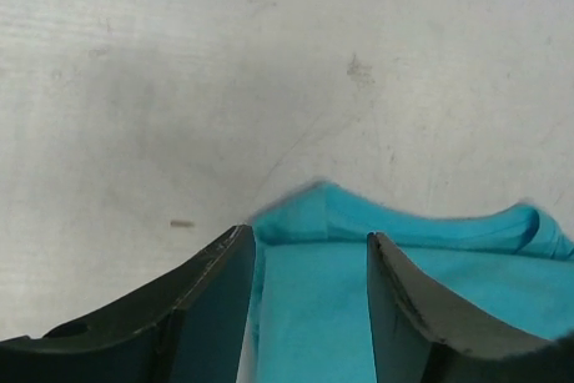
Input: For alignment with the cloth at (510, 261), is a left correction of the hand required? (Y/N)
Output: N.
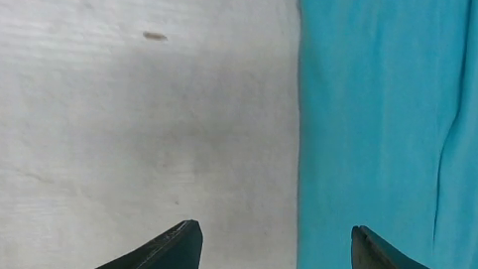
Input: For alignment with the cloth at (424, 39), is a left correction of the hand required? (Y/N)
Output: N.
